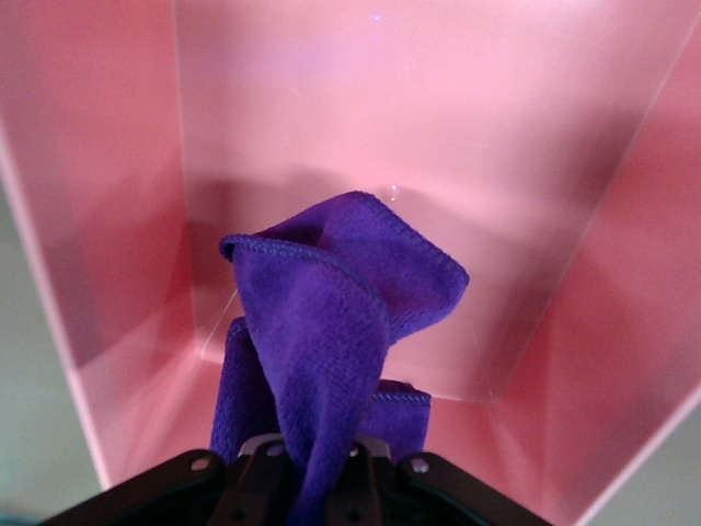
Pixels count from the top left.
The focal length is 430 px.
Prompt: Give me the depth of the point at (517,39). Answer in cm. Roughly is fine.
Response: 18 centimetres

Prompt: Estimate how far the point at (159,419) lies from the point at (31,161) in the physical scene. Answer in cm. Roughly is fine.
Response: 17 centimetres

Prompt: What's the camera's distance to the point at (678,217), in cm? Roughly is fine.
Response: 17 centimetres

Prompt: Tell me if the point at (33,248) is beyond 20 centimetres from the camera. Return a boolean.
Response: false

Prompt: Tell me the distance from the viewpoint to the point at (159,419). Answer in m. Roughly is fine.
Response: 0.25 metres

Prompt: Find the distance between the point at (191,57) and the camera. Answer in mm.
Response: 193 millimetres

